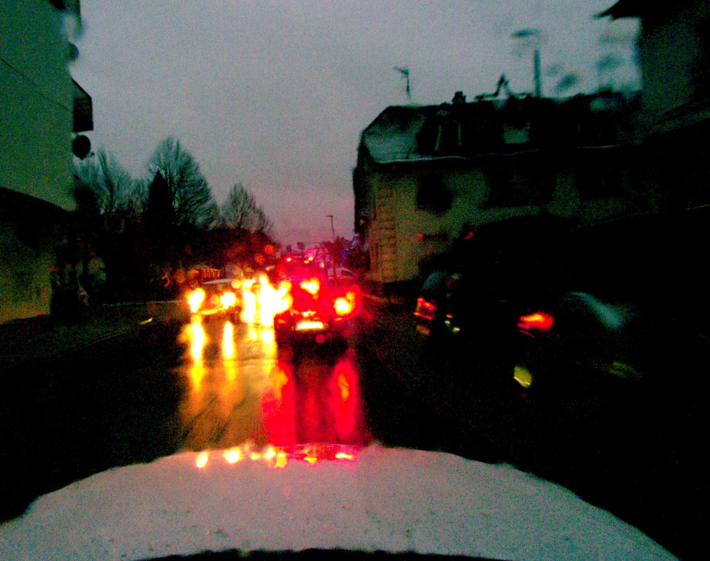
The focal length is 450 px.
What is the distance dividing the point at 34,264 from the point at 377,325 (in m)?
10.1

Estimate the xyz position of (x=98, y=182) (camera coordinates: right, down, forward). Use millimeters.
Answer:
(-9746, -3684, 16118)

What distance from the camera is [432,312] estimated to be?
8168 mm

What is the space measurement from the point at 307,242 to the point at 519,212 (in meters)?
58.1

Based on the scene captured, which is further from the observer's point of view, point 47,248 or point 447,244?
point 447,244

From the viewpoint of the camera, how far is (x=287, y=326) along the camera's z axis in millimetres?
9677

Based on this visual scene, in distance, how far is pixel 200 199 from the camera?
1264 inches

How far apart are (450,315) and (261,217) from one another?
4631 cm

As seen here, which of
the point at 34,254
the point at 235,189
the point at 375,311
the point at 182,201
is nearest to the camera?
the point at 34,254

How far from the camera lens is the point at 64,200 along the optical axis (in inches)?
484

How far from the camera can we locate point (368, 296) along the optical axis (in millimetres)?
24677

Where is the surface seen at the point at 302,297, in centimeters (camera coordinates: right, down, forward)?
(-115, 36, 977)

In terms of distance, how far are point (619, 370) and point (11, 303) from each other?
1332 centimetres

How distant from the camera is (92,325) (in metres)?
14.0

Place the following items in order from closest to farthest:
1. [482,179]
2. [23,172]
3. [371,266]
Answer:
1. [23,172]
2. [482,179]
3. [371,266]

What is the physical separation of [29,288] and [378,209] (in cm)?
1537

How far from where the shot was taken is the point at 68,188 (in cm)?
1254

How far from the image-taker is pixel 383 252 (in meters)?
21.9

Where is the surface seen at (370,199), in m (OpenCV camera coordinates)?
(0.81, -4.57, 25.94)

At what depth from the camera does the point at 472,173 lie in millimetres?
22109

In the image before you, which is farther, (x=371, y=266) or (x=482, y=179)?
(x=371, y=266)

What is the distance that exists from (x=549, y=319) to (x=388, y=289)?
17.1 m

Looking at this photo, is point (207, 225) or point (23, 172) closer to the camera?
point (23, 172)
